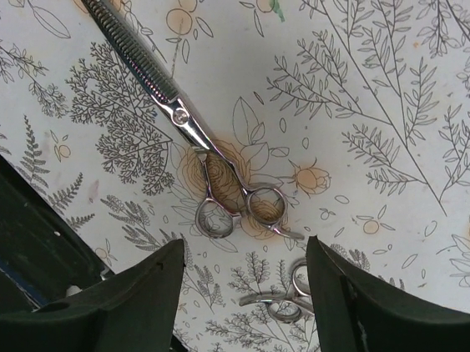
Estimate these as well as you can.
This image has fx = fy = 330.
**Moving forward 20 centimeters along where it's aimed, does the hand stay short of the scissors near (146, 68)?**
Nope

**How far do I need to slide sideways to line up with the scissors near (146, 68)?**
Left 5.1 centimeters

